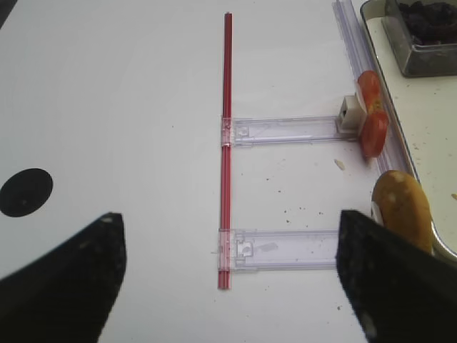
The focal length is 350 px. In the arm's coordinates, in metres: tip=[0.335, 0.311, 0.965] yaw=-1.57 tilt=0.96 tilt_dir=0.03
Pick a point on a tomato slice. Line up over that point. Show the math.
Tomato slice: pixel (373, 133)
Going straight down, the gripper lands at: (240, 325)
Offset right in the picture ≈ 0.131 m
Offset up in the picture ≈ 0.157 m
Picture right, in the arm's axes = (cos(yaw), sin(yaw)) = (cos(-1.57), sin(-1.57)) = (0.001, -1.000)
Picture up, in the arm's axes = (-sin(yaw), cos(yaw)) = (1.000, 0.001)
Move = offset right · picture right + offset up · picture up = 0.131 · (0.001, -1.000) + 0.157 · (1.000, 0.001) = (0.157, -0.131) m
New position = tip + move = (0.335, 0.311) + (0.157, -0.131) = (0.492, 0.180) m
Length of the move = √(0.157² + (-0.131)²) = 0.204 m
Lined up before the move (within 0.02 m)? 0.204 ≥ 0.02, so no
